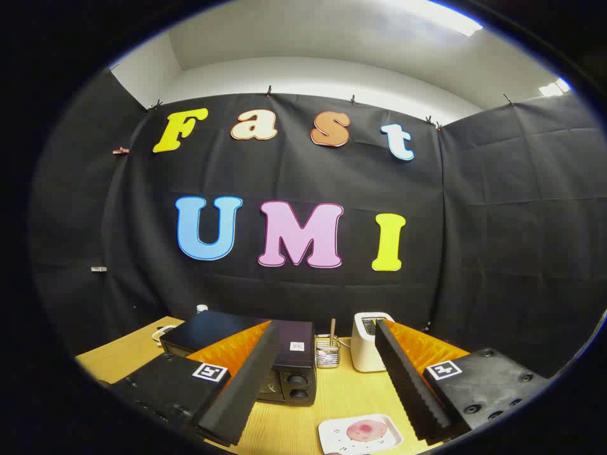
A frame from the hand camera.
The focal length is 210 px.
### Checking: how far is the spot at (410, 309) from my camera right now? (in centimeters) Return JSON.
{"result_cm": 84.9}

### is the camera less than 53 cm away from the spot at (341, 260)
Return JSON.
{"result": false}

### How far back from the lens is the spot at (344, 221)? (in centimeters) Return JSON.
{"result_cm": 89.2}

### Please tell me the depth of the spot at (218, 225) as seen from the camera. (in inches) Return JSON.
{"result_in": 34.2}

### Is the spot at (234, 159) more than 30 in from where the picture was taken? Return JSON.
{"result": true}

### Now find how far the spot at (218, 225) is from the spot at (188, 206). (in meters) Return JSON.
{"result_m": 0.197}

